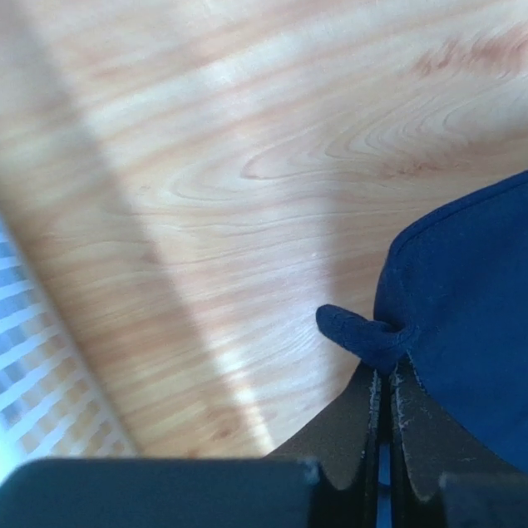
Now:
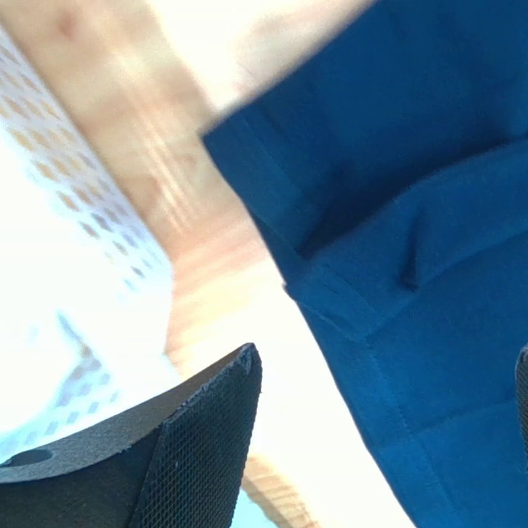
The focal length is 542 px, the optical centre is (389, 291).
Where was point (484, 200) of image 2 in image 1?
out of view
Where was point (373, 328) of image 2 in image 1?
out of view
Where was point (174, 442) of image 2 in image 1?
on the gripper
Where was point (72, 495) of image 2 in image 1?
on the gripper
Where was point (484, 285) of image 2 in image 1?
out of view
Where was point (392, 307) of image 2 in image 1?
out of view
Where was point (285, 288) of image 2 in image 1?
out of view
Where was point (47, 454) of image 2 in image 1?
on the gripper
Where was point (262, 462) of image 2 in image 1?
out of view
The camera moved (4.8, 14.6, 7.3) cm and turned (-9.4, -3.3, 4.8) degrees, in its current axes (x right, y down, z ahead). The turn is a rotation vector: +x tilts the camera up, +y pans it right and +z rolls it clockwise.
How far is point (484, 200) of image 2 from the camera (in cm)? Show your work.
Same point in image 1: out of view, so can't triangulate
Depth ~ 22.7 cm
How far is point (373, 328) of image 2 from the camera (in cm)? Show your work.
Same point in image 1: out of view, so can't triangulate
Depth ~ 25.1 cm
